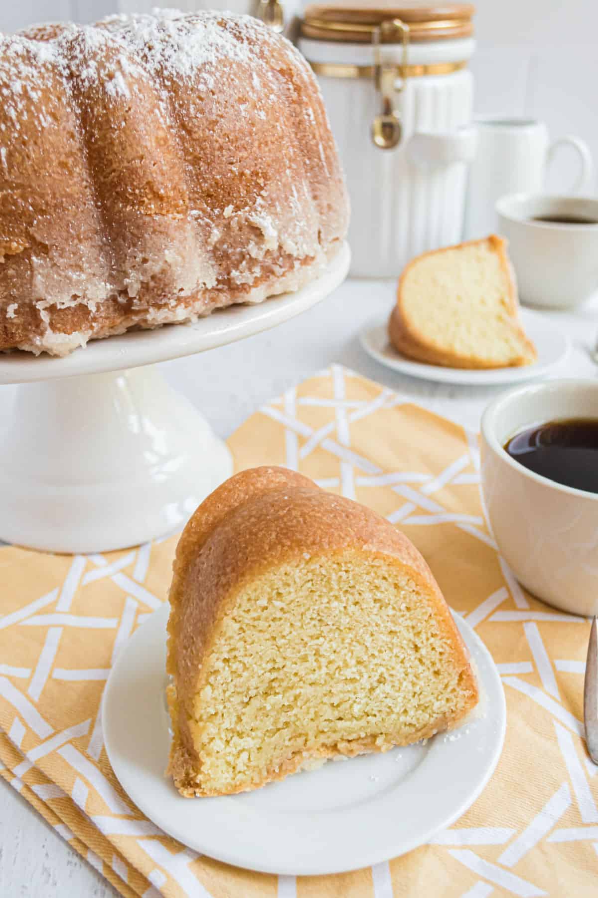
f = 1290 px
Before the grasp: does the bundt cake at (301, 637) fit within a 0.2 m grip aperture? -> yes
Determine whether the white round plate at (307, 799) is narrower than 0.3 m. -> yes
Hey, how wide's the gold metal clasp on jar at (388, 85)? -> 0.020 m
